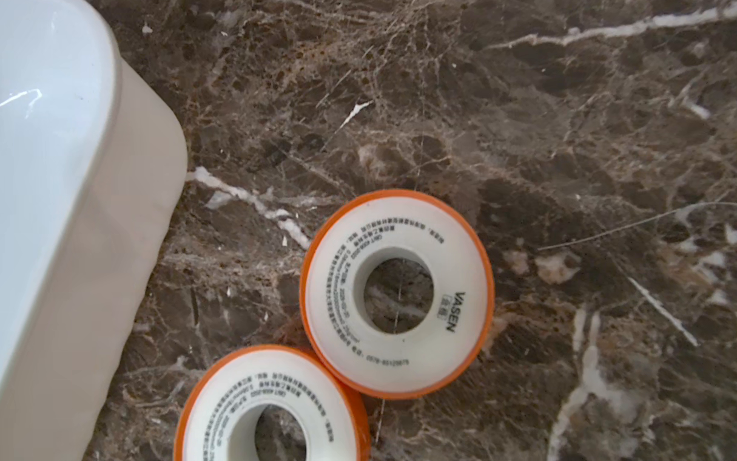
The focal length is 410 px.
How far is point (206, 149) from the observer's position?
20.9cm

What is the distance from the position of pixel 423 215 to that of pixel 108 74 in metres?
0.12

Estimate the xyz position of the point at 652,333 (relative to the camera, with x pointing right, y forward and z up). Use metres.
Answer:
(0.107, 0.154, -0.036)

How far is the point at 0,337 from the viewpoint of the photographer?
203 mm

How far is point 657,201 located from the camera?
0.539 feet

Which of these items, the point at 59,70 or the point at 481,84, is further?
the point at 59,70

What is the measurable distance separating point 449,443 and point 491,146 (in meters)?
0.12

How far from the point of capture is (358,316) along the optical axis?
6.02 inches

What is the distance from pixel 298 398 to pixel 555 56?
17.4 cm

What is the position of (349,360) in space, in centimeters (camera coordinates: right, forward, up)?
(-0.7, 14.8, -4.5)

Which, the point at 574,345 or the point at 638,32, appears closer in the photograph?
the point at 574,345

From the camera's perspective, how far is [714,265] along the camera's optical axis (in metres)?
0.15

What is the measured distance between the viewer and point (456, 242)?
0.15 metres

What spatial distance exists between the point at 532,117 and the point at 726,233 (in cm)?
8.3

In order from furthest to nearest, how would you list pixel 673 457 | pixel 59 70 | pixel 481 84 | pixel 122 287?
pixel 59 70 > pixel 481 84 > pixel 122 287 > pixel 673 457

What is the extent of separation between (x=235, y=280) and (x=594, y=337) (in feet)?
0.50

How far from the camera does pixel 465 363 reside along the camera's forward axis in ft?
0.46

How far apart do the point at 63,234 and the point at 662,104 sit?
230 mm

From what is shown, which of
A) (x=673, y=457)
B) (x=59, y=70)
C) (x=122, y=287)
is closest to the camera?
(x=673, y=457)

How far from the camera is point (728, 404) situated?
144 millimetres

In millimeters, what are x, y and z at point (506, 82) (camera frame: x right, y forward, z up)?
(62, 188, 62)

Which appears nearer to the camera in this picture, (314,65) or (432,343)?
(432,343)

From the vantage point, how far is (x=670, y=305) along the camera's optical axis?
0.15 metres
